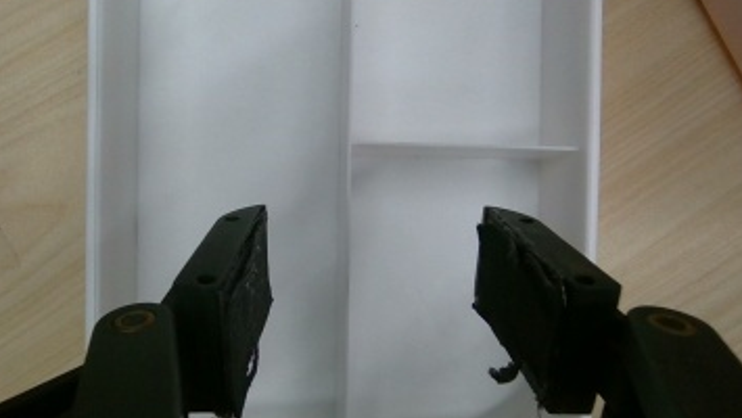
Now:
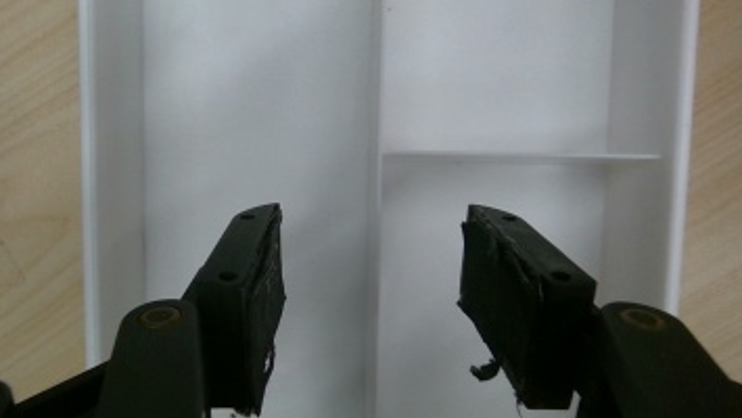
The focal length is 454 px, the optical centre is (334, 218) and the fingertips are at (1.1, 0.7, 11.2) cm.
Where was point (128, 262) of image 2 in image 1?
[123, 246]
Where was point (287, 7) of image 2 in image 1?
[269, 21]
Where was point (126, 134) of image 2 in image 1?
[123, 130]
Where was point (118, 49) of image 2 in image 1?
[119, 52]
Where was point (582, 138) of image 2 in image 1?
[518, 135]
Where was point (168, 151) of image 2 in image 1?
[161, 147]
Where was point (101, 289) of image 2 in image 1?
[100, 273]
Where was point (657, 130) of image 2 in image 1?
[574, 126]
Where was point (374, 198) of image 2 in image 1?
[344, 188]
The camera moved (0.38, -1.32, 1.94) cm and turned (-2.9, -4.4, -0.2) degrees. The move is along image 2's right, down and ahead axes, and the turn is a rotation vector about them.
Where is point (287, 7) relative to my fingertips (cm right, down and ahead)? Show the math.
Same point in image 1: (269, 21)
Lens distortion: small
Without the rotation = (269, 21) rotated by (2.9, 4.4, 0.2) degrees = (304, -5)
Parallax in x = 304 - 287 = 17 px
Pixels from centre = 304 - 334 = -30 px
Depth = (focal length * move right - pixels from centre * move ahead) / parallax = (454 * 0.38 - (-30) * 1.94) / 17 = (172.52 - (-58.2)) / 17 = 230.72 / 17 = 13.6 cm
Right of the camera = (x - centre x) * depth / focal length = (287 - 334) * 13.6 / 454 = -1.4 cm
Down from the camera = (y - centre y) * depth / focal length = (7 - 218) * 13.6 / 454 = -6.3 cm
From the fingertips = (right, down, depth) - fingertips = (-1.4, -6.3, 13.6) - (1.1, 0.7, 11.2) = (-2.5, -7.0, 2.4) cm
Between the fingers? no
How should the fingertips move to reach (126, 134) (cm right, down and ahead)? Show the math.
Same point in image 1: (123, 130)
Lens distortion: small
Without the rotation = (123, 130) rotated by (2.9, 4.4, 0.2) degrees = (162, 108)
Parallax in x = 162 - 126 = 36 px
Pixels from centre = 162 - 334 = -172 px
Depth = (focal length * move right - pixels from centre * move ahead) / parallax = (454 * 0.38 - (-172) * 1.94) / 36 = (172.52 - (-333.68)) / 36 = 506.2 / 36 = 14.1 cm
Right of the camera = (x - centre x) * depth / focal length = (126 - 334) * 14.1 / 454 = -6.5 cm
Down from the camera = (y - centre y) * depth / focal length = (134 - 218) * 14.1 / 454 = -2.6 cm
From the fingertips = (right, down, depth) - fingertips = (-6.5, -2.6, 14.1) - (1.1, 0.7, 11.2) = (-7.6, -3.3, 2.9) cm
Between the fingers? no
